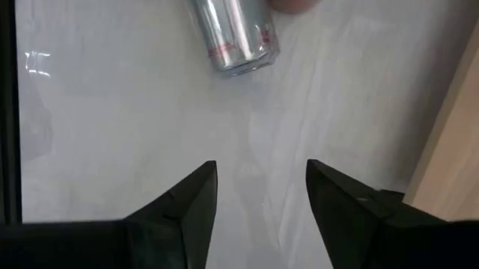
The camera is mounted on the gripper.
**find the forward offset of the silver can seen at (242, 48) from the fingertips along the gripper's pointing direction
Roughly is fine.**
Looking down the gripper's axis, the fingertips are behind the silver can seen at (242, 48) by 11 cm.

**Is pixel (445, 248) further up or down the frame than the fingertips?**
Pixel (445, 248) is further down in the frame.

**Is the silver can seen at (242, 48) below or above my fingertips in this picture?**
The silver can seen at (242, 48) appears above the fingertips in the picture.

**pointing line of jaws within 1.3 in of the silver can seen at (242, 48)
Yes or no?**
No

